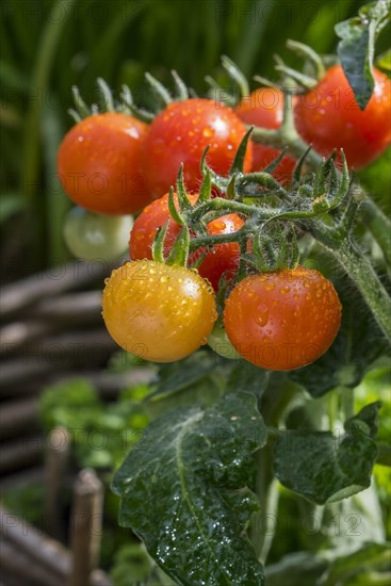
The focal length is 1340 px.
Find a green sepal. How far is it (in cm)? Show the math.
Location: (342, 184)
Edges: (336, 207), (342, 149)
Size in the image = √((342 - 336)² + (207 - 149)²) = 58 px
Real size ≈ 1.5 cm
Depth = focal length · real size / size in the image = 1340 · 1.5 / 58 = 34.7 cm
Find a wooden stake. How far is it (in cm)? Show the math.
Location: (55, 478)
Edges: (52, 535), (59, 427)
Size in the image = √((59 - 52)² + (535 - 427)²) = 108 px
Real size ≈ 6.1 cm
Depth = focal length · real size / size in the image = 1340 · 6.1 / 108 = 75.7 cm
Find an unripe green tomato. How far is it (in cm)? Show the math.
Location: (96, 234)
Edges: (64, 230), (128, 239)
Size in the image = √((128 - 64)² + (239 - 230)²) = 65 px
Real size ≈ 2.2 cm
Depth = focal length · real size / size in the image = 1340 · 2.2 / 65 = 45.4 cm
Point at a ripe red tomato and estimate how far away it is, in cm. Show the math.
Location: (282, 318)
Edges: (226, 330), (340, 306)
Size in the image = √((340 - 226)² + (330 - 306)²) = 116 px
Real size ≈ 3.1 cm
Depth = focal length · real size / size in the image = 1340 · 3.1 / 116 = 35.8 cm
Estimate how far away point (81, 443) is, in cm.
79.3
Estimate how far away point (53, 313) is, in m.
0.875
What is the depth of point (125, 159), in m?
0.419
